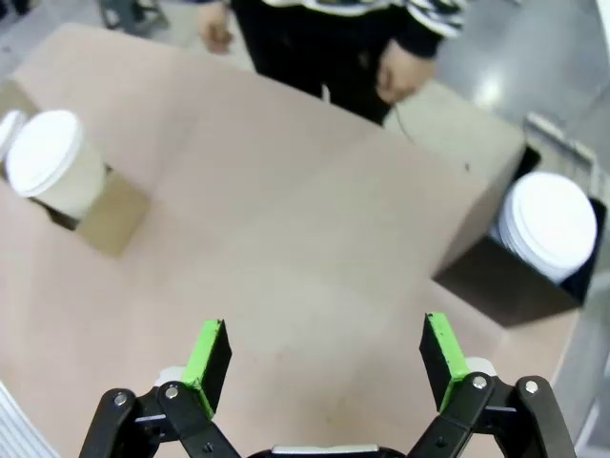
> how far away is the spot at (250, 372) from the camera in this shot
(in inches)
13.4 in, roughly.
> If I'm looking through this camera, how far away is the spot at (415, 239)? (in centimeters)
I'd estimate 38.2 cm.
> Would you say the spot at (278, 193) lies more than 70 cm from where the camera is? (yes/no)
no
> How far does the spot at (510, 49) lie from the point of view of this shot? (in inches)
Looks like 67.3 in.
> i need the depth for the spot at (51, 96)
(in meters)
Depth: 0.510 m.
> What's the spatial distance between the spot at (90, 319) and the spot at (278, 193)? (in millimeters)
Roughly 284 mm.
